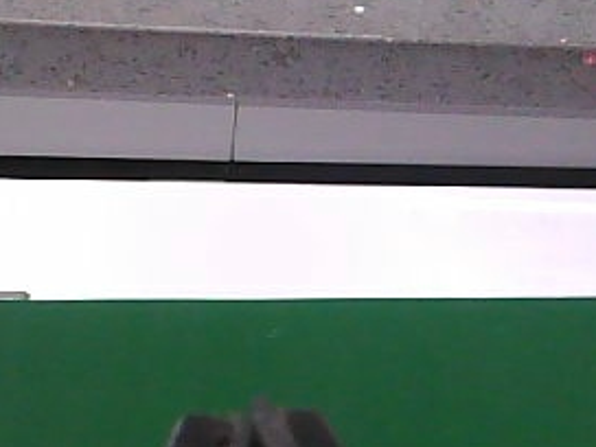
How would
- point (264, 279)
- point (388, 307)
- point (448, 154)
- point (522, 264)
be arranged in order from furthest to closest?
point (448, 154) > point (522, 264) > point (264, 279) > point (388, 307)

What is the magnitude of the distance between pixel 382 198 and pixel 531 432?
0.818ft

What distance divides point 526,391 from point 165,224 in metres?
0.238

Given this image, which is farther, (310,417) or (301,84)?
(301,84)

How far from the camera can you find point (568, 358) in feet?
1.372

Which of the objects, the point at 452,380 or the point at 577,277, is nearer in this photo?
the point at 452,380

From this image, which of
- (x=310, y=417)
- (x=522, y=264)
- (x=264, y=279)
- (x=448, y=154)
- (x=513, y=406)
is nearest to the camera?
(x=310, y=417)

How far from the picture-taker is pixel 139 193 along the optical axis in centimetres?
59.1

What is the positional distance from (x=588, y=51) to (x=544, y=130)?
0.057 m

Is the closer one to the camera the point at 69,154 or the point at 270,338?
the point at 270,338

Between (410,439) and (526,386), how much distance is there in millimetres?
55

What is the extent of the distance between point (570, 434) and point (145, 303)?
0.164 meters

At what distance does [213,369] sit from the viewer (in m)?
0.390

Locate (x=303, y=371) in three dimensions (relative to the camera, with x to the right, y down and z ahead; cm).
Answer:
(0.2, 5.4, 39.5)

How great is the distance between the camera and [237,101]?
0.578 meters

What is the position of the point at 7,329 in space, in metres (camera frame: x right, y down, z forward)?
(-0.108, 0.039, 0.393)

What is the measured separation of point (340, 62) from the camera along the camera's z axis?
56.7 centimetres

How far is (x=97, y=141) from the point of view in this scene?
1.927 ft

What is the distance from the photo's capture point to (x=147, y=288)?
0.528 meters

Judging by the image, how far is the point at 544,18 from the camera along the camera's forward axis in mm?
602

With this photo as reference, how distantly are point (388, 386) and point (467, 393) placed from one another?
2.9 cm

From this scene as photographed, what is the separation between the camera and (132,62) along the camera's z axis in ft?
1.812

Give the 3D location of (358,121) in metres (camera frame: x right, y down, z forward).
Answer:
(0.033, -0.057, 0.601)
